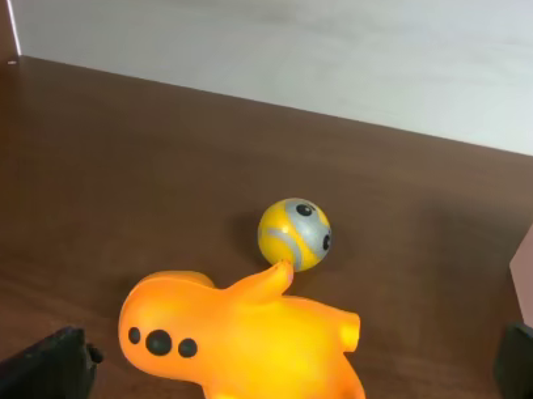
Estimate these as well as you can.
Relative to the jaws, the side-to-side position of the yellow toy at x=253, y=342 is 0.9 inches left.
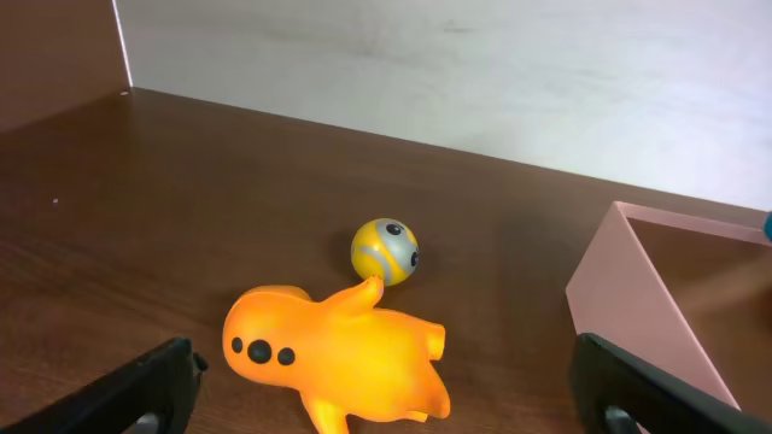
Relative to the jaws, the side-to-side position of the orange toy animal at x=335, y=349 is 1.1 inches left.
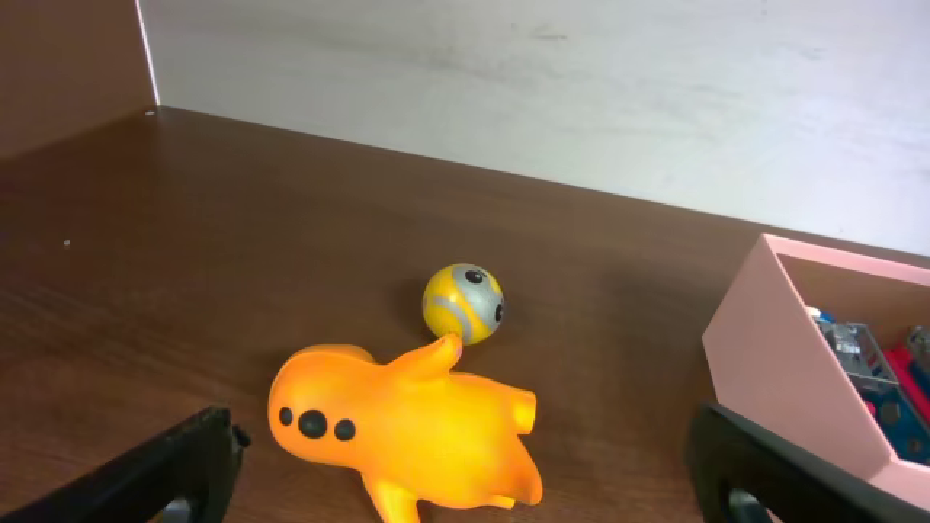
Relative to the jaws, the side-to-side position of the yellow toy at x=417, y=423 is 0.9 inches left.
